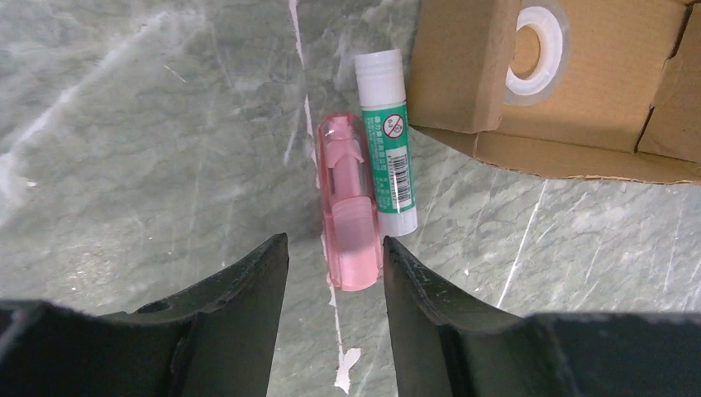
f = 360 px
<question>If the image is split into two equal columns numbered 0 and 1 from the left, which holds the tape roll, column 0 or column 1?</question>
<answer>column 1</answer>
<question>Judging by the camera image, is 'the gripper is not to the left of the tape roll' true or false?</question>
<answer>false</answer>
